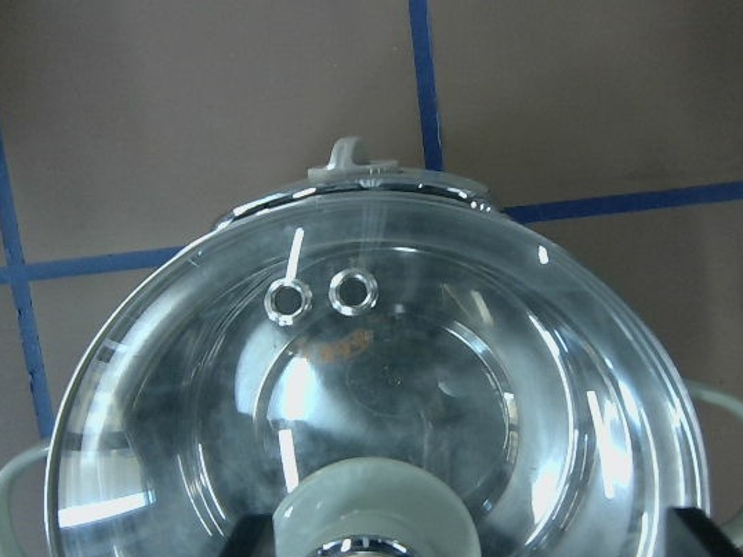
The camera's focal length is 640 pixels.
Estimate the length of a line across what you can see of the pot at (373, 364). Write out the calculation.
Physical size ≈ 21.6 cm
Edge pixels: (72, 378), (680, 378)
Size in the image = 680 - 72 = 608 px
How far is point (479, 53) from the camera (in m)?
0.34
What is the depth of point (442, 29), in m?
0.34
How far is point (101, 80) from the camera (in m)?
0.35
